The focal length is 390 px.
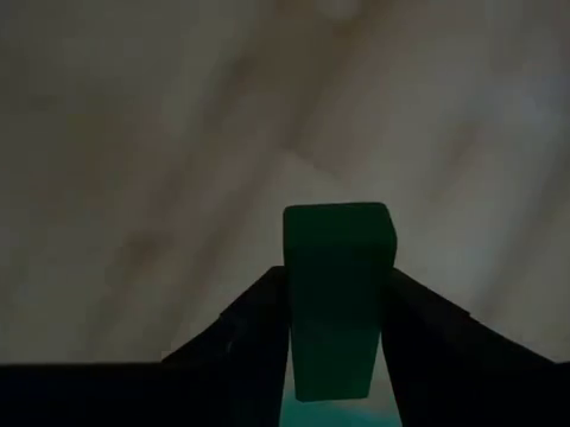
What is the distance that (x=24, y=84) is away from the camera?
15.7cm

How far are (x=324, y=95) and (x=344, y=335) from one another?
148 mm

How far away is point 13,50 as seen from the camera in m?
0.153

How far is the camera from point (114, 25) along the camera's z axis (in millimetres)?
165

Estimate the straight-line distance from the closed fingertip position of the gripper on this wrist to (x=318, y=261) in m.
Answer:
0.026

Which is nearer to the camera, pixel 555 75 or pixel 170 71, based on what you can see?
pixel 170 71

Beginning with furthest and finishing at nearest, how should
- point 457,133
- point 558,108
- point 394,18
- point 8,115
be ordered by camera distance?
1. point 558,108
2. point 457,133
3. point 394,18
4. point 8,115

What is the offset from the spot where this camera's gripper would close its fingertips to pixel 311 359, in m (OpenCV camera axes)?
(-0.007, 0.023, 0.001)

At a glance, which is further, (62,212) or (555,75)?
(555,75)

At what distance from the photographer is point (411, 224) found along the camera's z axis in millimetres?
264

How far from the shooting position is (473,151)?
0.893ft

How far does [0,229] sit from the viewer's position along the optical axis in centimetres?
16.6

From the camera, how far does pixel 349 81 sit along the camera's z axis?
0.218 metres

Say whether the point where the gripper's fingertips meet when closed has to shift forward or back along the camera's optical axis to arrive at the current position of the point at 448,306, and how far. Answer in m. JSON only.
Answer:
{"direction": "back", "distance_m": 0.032}

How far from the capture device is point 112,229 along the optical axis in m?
0.184

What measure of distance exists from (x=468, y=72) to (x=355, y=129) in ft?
0.315

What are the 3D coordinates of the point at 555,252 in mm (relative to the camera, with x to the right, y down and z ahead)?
(254, 36, 350)

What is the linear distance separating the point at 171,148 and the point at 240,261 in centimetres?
7.1

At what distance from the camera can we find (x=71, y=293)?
184 millimetres

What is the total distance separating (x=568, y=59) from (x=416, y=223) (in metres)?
0.184

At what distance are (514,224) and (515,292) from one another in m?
0.069

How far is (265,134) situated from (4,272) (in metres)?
0.135

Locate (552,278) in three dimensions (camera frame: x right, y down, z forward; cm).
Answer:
(25.9, 6.3, 36.1)

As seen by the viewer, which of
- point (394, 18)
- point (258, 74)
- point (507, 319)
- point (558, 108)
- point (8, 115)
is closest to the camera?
point (8, 115)

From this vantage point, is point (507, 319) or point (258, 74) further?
point (507, 319)

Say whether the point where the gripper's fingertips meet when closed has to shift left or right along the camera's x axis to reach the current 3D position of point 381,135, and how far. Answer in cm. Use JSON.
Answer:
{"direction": "right", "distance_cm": 4.5}

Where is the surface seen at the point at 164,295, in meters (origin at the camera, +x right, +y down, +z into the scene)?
(-0.063, 0.043, 0.203)
